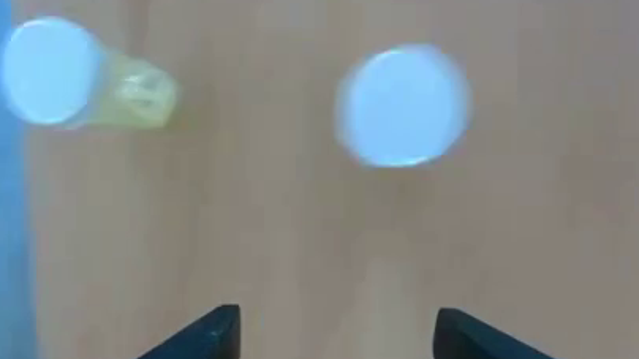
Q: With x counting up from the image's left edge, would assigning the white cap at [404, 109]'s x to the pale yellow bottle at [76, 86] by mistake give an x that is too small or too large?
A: too large
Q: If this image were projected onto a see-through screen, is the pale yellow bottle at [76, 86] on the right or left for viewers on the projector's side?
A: left
